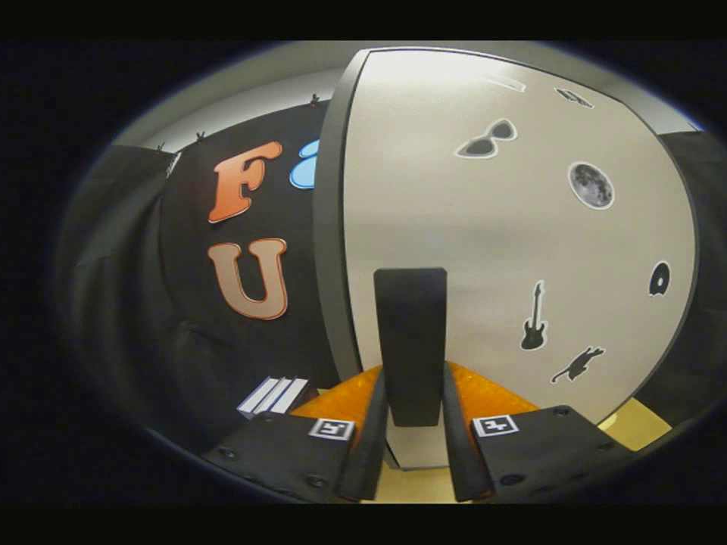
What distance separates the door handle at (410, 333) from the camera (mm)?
118 mm
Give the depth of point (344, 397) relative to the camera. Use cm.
10.5 cm
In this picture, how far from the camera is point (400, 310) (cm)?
11.7 cm
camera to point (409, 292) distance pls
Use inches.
4.5 in
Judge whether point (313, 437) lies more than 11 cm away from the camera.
no
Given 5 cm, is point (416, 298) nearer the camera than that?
no
